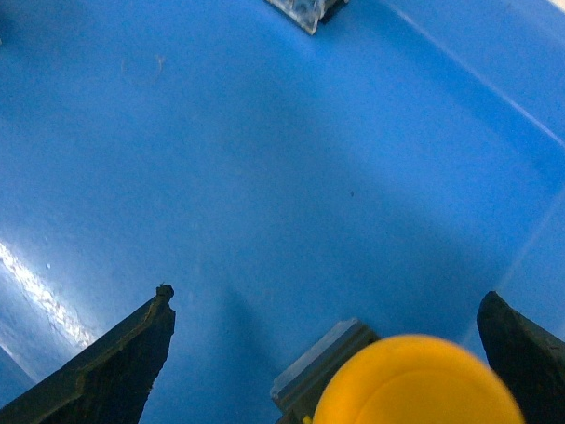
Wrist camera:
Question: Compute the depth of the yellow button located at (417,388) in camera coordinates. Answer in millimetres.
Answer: 66mm from the camera.

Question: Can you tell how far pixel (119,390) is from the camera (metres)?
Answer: Pixel (119,390) sits about 0.074m away.

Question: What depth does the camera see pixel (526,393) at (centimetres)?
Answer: Roughly 7.8cm.

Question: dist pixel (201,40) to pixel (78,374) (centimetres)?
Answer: Somewhere around 14.9cm.

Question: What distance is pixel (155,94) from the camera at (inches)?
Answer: Estimated at 6.3in.

